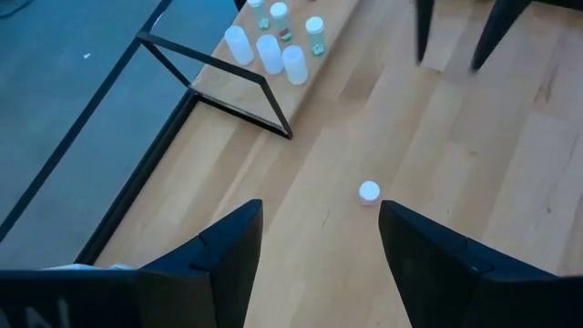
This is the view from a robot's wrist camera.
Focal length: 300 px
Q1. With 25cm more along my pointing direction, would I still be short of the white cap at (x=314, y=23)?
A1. Yes.

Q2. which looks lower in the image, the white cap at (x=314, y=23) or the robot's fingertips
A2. The robot's fingertips.

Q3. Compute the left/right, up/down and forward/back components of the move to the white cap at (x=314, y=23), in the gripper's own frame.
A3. Right by 1.9cm / up by 10.7cm / forward by 39.1cm.

